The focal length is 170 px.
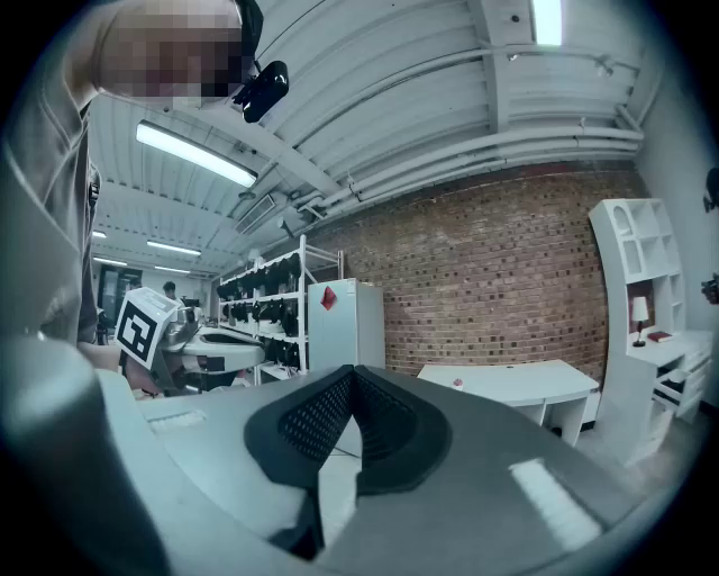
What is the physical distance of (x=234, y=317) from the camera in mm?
2308

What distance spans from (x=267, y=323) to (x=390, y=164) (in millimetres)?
2293

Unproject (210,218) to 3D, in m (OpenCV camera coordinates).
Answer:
(-2.621, -1.150, 2.377)

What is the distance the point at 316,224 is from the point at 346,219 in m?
0.58

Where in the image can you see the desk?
[517, 383]

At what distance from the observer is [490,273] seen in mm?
1223

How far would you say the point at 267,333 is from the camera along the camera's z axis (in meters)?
1.71

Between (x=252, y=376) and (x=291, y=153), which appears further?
(x=252, y=376)

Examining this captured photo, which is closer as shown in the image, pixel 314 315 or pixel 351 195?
pixel 314 315

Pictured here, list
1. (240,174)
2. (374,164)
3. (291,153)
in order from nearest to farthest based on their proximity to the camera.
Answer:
(240,174) < (291,153) < (374,164)

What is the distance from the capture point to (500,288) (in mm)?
1166

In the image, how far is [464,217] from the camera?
1.38 metres

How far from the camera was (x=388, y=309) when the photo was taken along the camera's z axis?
1.70 m

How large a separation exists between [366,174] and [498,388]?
237.8cm

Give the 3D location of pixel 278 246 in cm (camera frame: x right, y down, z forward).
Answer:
(-145.3, -66.4, 293.2)

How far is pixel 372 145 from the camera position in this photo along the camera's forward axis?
147.4cm

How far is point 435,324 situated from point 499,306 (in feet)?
1.89

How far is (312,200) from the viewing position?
1.90 m
